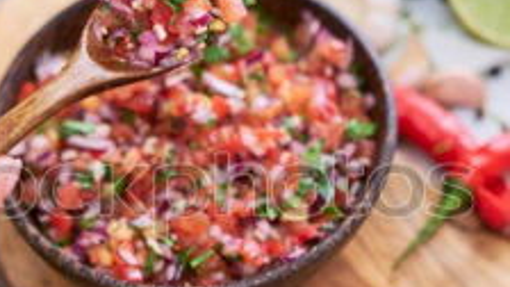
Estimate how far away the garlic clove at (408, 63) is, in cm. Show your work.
Opposite edges: (412, 34), (412, 85)
Real size ≈ 2.4 cm
Size in pixels = 85 - 34 = 51 px
Focal length ≈ 1320 px
Depth = focal length · real size / size in pixels = 1320 · 2.4 / 51 = 62.1 cm
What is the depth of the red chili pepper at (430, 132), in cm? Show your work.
Opposite edges: (394, 91), (476, 146)
Real size ≈ 4.3 cm
Size in pixels = √((476 - 394)² + (146 - 91)²) = 99 px
Depth = focal length · real size / size in pixels = 1320 · 4.3 / 99 = 57.3 cm
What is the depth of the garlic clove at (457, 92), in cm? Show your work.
Opposite edges: (419, 85), (487, 94)
Real size ≈ 3.1 cm
Size in pixels = √((487 - 419)² + (94 - 85)²) = 69 px
Depth = focal length · real size / size in pixels = 1320 · 3.1 / 69 = 59.3 cm
